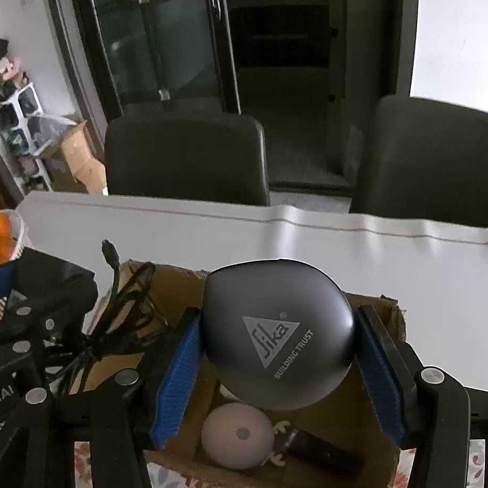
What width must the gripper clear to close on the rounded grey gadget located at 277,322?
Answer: ~52 millimetres
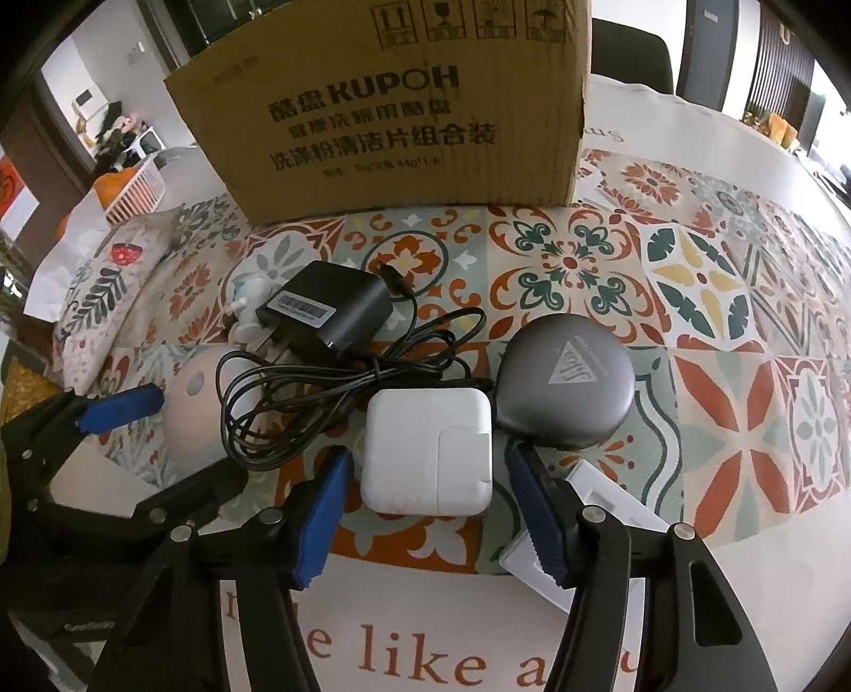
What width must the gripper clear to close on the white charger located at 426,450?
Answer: ~42 millimetres
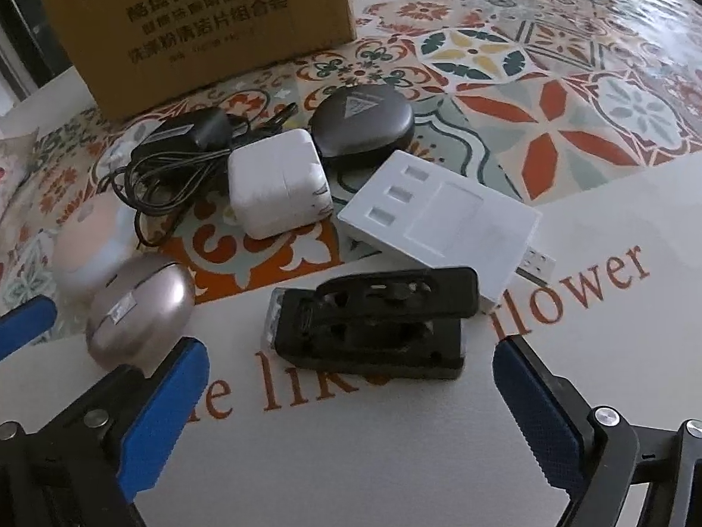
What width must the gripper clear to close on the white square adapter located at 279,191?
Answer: ~43 millimetres
